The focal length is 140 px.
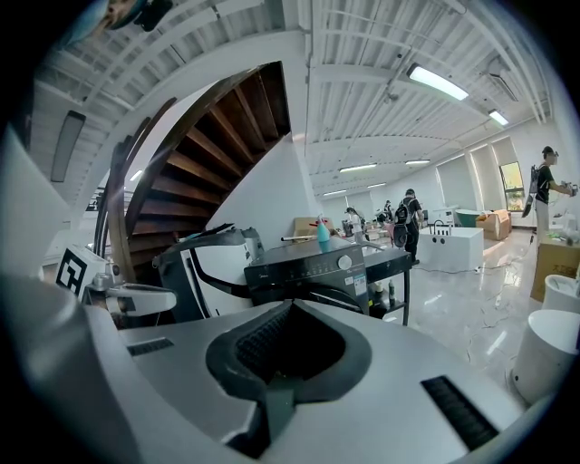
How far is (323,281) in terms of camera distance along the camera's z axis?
0.61 m

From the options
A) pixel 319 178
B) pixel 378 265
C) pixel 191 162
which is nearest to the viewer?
pixel 378 265

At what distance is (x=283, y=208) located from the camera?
208.5cm

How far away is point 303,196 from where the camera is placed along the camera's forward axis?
82.67 inches

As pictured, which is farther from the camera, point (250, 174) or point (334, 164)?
point (334, 164)

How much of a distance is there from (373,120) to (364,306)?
3111mm

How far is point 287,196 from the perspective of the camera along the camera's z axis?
2.08m

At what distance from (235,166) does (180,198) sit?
2.772 feet

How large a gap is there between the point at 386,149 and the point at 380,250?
11.888ft

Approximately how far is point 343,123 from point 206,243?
2.85 meters

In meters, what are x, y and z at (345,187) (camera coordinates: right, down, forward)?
(2.056, -1.808, 4.902)

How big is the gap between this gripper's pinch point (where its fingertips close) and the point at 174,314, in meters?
1.23

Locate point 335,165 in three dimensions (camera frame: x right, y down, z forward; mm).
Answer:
(1385, -2186, 3969)

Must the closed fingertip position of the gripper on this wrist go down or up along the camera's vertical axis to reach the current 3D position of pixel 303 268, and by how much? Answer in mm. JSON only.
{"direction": "down", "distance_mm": 105}

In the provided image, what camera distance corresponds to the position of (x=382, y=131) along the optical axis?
230.3 centimetres

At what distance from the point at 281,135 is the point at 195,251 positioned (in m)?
2.07

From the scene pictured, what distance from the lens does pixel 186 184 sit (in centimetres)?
129.6

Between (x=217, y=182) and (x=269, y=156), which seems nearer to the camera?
(x=217, y=182)

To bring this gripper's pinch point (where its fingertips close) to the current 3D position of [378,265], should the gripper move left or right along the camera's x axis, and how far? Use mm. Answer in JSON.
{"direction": "right", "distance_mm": 703}

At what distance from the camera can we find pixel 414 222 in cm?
211.9

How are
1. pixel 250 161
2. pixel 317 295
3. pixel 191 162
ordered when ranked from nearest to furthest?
pixel 317 295 → pixel 191 162 → pixel 250 161

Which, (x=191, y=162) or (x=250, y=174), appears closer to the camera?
(x=191, y=162)

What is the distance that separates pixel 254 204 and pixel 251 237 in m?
0.69

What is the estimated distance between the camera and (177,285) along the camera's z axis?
0.75m

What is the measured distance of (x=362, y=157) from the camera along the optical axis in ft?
11.66

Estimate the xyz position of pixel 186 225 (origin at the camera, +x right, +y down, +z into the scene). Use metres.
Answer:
(-1.561, -0.134, 1.727)

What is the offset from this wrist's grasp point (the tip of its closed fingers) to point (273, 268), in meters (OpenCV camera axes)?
(-0.082, 0.109, 0.523)
